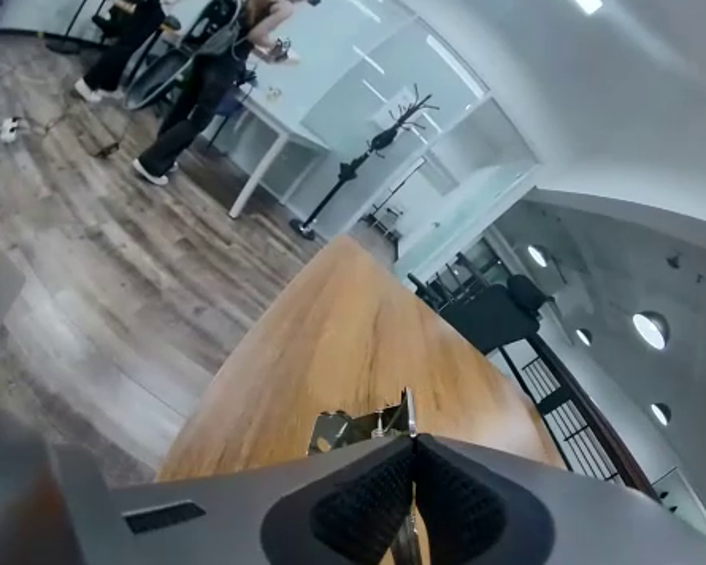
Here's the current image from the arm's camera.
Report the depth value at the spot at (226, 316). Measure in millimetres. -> approx. 1363 millimetres
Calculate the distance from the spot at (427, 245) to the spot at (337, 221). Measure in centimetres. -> approx. 136.5 centimetres
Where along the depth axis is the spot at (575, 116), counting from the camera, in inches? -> approx. 76.3 inches
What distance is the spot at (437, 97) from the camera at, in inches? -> approx. 91.5 inches
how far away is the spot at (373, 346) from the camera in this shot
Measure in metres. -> approx. 0.365 metres
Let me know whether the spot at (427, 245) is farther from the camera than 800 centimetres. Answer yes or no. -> no
